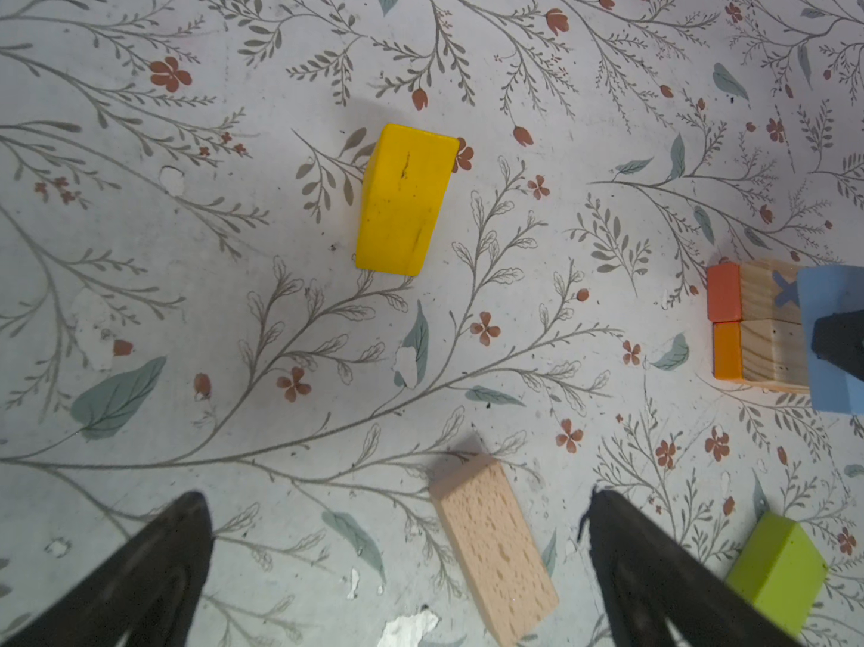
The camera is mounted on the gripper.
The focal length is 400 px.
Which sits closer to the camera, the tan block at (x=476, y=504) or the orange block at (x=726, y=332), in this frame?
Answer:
tan block
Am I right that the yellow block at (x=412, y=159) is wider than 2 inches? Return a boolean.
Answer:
false
